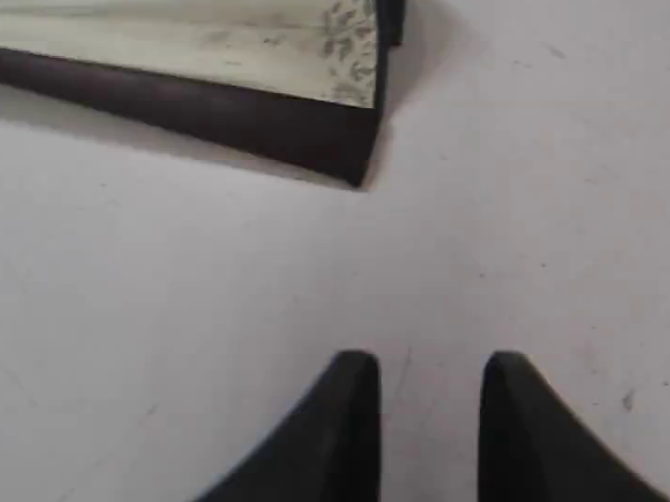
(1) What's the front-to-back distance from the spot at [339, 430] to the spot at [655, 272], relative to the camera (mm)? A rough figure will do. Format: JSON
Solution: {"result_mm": 182}
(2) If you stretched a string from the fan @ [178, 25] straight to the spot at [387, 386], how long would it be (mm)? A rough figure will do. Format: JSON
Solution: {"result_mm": 177}
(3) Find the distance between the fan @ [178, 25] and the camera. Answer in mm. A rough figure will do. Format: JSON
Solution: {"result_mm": 360}
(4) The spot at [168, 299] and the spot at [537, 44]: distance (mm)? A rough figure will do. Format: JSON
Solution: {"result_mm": 171}
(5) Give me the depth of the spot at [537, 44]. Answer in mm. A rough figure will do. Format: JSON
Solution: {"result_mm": 316}
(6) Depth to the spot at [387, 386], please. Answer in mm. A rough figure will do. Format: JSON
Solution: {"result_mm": 293}
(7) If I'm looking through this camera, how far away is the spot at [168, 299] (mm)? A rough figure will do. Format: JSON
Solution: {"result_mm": 332}
